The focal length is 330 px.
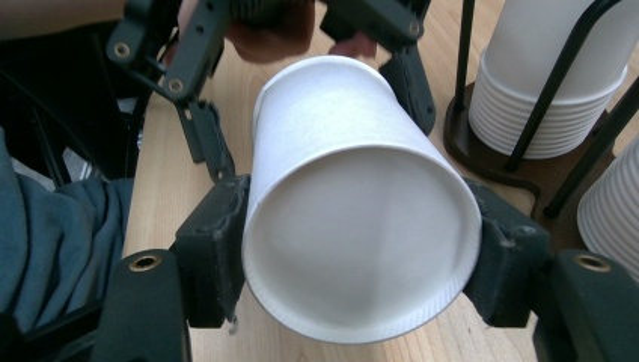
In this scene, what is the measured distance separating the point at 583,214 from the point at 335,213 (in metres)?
0.182

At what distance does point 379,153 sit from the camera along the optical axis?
0.066m

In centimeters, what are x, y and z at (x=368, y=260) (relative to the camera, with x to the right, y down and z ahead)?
(1.1, 1.8, 7.5)

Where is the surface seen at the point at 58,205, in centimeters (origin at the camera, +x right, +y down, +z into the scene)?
(-20.0, 1.9, 25.0)

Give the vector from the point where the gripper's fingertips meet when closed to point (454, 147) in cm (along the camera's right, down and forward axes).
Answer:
(9.1, -3.1, 12.7)

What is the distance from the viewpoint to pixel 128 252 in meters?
0.253

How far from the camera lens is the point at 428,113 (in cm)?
14.5

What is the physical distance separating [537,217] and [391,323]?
163mm

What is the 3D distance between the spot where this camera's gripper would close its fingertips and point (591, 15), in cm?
12.4

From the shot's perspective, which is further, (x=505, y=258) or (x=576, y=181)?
(x=576, y=181)

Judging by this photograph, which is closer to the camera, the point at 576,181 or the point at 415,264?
the point at 415,264

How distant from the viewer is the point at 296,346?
19.1cm

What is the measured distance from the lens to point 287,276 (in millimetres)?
76

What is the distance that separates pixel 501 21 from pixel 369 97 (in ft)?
0.486

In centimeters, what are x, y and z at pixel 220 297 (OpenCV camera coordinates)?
(-2.1, 2.5, 7.0)

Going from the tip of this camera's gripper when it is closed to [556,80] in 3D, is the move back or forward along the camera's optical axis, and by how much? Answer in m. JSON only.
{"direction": "forward", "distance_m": 0.043}

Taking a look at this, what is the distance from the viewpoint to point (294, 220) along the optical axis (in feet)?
0.234

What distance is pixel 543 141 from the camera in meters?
0.202

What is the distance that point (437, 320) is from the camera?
18.4cm

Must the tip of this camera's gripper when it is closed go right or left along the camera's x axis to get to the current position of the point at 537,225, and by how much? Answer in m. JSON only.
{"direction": "right", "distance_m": 0.038}

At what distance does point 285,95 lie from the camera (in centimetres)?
9.6

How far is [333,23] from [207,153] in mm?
93

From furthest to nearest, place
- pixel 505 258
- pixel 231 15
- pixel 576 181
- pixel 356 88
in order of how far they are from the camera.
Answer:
pixel 576 181, pixel 231 15, pixel 356 88, pixel 505 258

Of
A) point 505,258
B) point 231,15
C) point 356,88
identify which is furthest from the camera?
point 231,15

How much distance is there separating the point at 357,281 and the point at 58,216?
0.877 feet

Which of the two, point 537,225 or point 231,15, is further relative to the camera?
point 231,15

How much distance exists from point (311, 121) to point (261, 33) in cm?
13.0
